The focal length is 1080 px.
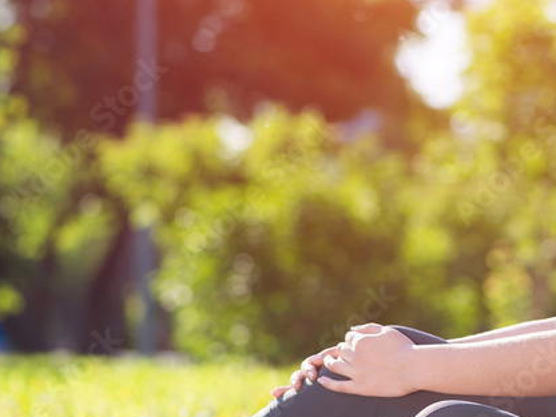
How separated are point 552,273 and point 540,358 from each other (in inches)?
382

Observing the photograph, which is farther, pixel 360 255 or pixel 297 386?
pixel 360 255

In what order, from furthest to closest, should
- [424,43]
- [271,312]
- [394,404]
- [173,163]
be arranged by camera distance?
[424,43]
[173,163]
[271,312]
[394,404]

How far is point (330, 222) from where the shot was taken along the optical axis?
1085cm

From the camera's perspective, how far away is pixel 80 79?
63.4ft

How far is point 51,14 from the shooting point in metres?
19.4

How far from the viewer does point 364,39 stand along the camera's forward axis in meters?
21.4

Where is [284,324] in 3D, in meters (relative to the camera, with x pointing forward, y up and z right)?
(10.61, -1.13, 0.06)

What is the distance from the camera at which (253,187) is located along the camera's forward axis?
11412 mm

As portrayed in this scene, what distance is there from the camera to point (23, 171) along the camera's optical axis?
14.9 metres

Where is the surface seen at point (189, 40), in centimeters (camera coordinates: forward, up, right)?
(2070, 319, -167)

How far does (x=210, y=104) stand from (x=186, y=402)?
15506 mm

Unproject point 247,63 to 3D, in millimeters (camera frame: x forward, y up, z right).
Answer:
(20806, 2784, -567)

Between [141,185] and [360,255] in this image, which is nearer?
[360,255]

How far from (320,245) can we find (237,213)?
92cm

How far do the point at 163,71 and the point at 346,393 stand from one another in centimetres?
1850

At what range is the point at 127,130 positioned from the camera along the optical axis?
19.9 m

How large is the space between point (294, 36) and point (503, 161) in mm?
10633

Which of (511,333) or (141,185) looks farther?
(141,185)

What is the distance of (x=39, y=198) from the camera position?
16737 millimetres

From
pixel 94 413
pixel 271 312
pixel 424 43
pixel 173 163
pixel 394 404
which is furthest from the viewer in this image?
pixel 424 43

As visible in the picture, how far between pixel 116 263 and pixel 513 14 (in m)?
14.1

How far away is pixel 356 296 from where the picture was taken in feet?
35.0
